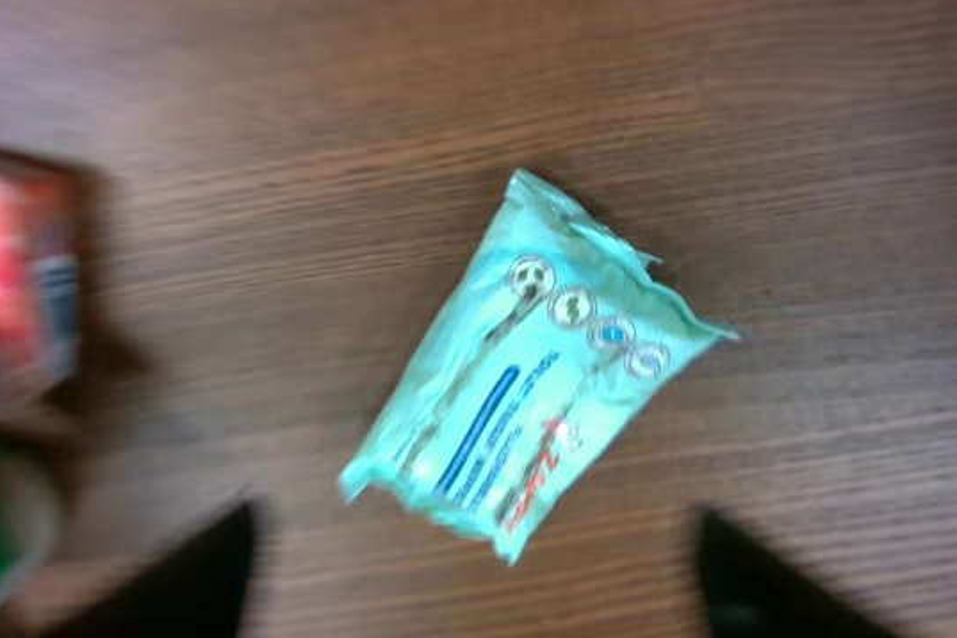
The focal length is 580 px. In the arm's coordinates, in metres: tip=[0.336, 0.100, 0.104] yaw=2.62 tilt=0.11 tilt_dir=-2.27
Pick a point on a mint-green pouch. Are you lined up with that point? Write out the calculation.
Mint-green pouch: at (558, 341)
Going straight down, the gripper lands at: (471, 347)
Gap right in the image ≈ 0.026 m
Gap up in the image ≈ 0.002 m
Image right, in the arm's axes = (cos(yaw), sin(yaw)) = (cos(2.62), sin(2.62)) = (-0.867, 0.498)
Image up, in the arm's axes = (-sin(yaw), cos(yaw)) = (-0.498, -0.867)
Move = gap right * image right + gap up * image up = 0.026 * (-0.867, 0.498) + 0.002 * (-0.498, -0.867) = (-0.024, 0.011) m
Target = tip + move = (0.336, 0.100) + (-0.024, 0.011) = (0.312, 0.111) m
Distance to move = sqrt((-0.024)^2 + 0.011^2) = 0.026 m
Lined up (within 0.02 m)? 0.026 >= 0.02, so no
